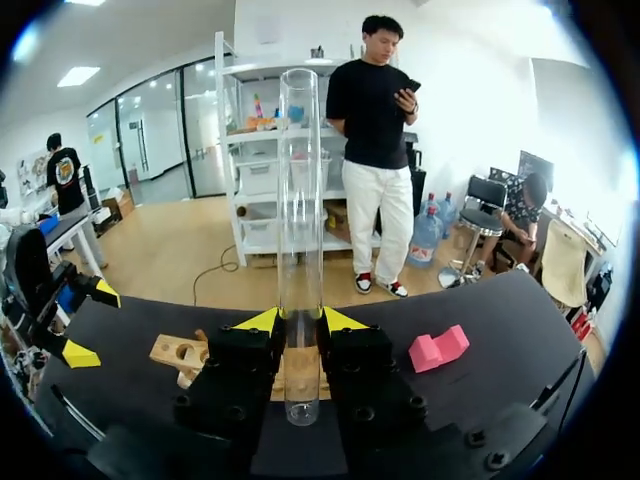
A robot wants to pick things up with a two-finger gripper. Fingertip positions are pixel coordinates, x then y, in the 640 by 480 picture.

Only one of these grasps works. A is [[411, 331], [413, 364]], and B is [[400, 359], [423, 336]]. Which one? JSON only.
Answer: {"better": "B", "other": "finger_hits_object"}

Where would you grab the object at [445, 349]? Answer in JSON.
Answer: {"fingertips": [[430, 374], [434, 335]]}

